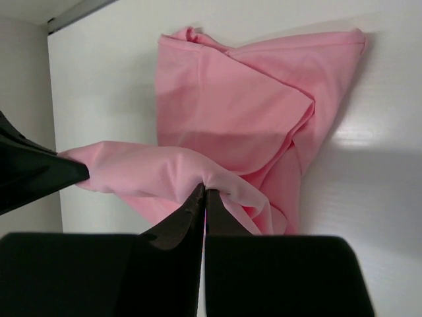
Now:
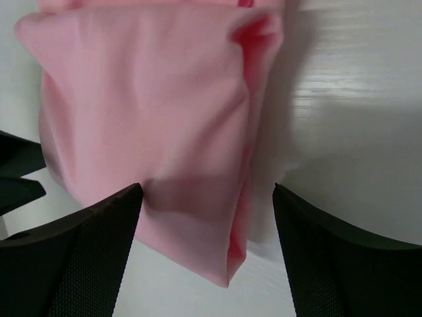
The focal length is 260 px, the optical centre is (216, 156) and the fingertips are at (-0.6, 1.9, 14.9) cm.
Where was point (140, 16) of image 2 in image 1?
[246, 93]
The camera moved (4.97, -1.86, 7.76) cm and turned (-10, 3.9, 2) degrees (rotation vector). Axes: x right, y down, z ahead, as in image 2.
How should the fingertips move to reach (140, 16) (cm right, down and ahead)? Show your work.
In image 1: (246, 93)
Lens distortion: small
With the camera's turn undone = (246, 93) rotated by (10, -3.9, -2) degrees = (226, 42)
Disparity in x = 226 - 140 = 86 px
Pixels from centre = 226 - 216 = 10 px
Depth = (focal length * move right - pixels from centre * move ahead) / disparity = (260 * 4.97 - 10 * 7.76) / 86 = (1292.2 - 77.6) / 86 = 1214.6 / 86 = 14.1 cm
Right of the camera = (x - centre x) * depth / focal length = (140 - 216) * 14.1 / 260 = -4.1 cm
Down from the camera = (y - centre y) * depth / focal length = (16 - 156) * 14.1 / 260 = -7.6 cm
Offset = (right, down, depth) - fingertips = (-4.1, -7.6, 14.1) - (-0.6, 1.9, 14.9) = (-3.5, -9.5, -0.8) cm
Would the fingertips close on that exact spot? no
